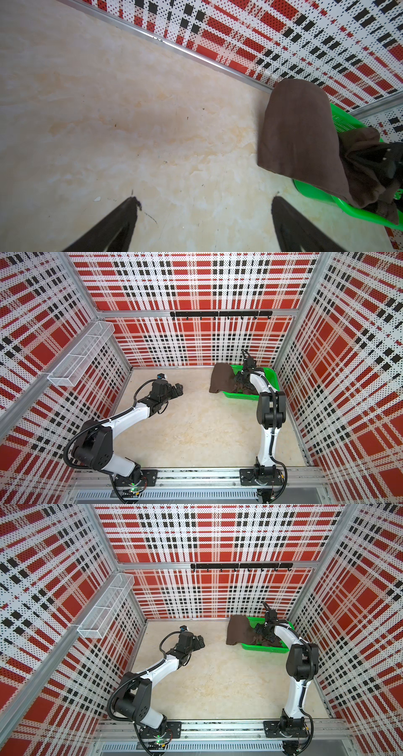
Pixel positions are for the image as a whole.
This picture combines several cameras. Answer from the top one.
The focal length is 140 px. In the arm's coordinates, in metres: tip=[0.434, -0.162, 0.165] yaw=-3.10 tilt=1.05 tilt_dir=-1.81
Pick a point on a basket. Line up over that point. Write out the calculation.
Basket: pixel (316, 197)
Going straight down, the gripper lands at: (161, 207)
Offset right in the picture ≈ 0.336 m
Offset up in the picture ≈ 0.018 m
Picture right, in the arm's axes = (cos(yaw), sin(yaw)) = (cos(-3.10), sin(-3.10)) = (-0.999, -0.042)
Picture up, in the arm's axes = (-sin(yaw), cos(yaw)) = (0.042, -0.999)
Move = offset right × picture right + offset up × picture up = 0.336 × (-0.999, -0.042) + 0.018 × (0.042, -0.999) = (-0.335, -0.032) m
New position = tip + move = (0.434, -0.162) + (-0.335, -0.032) = (0.099, -0.194) m
Distance to move = √((-0.335)² + (-0.032)²) = 0.337 m
Lined up before moving (within 0.02 m)? 0.337 ≥ 0.02, so no
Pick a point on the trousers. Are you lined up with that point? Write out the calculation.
Trousers: pixel (298, 131)
Going straight down, the gripper lands at: (161, 207)
Offset right in the picture ≈ 0.266 m
Offset up in the picture ≈ 0.138 m
Picture right, in the arm's axes = (cos(yaw), sin(yaw)) = (cos(-3.10), sin(-3.10)) = (-0.999, -0.042)
Picture up, in the arm's axes = (-sin(yaw), cos(yaw)) = (0.042, -0.999)
Move = offset right × picture right + offset up × picture up = 0.266 × (-0.999, -0.042) + 0.138 × (0.042, -0.999) = (-0.260, -0.149) m
New position = tip + move = (0.434, -0.162) + (-0.260, -0.149) = (0.174, -0.311) m
Distance to move = √((-0.260)² + (-0.149)²) = 0.300 m
Lined up (within 0.02 m)? 0.300 ≥ 0.02, so no
